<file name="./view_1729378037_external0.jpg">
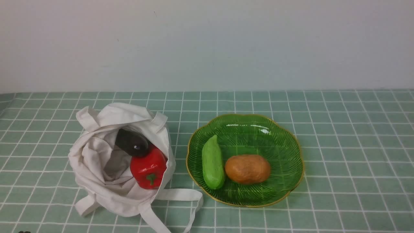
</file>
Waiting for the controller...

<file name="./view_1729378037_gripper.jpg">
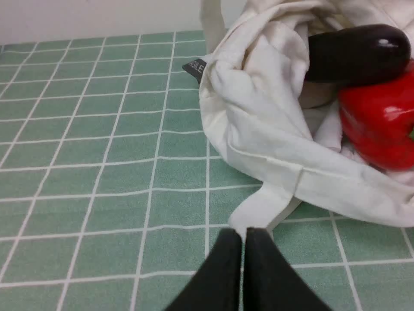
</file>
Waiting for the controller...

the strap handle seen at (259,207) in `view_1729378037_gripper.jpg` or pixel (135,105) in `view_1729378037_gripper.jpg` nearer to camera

the strap handle seen at (259,207) in `view_1729378037_gripper.jpg`

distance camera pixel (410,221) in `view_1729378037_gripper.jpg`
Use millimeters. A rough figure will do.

237 millimetres

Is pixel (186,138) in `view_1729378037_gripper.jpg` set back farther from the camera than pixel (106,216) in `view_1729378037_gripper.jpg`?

yes

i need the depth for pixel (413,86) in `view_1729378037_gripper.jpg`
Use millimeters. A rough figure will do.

257 millimetres

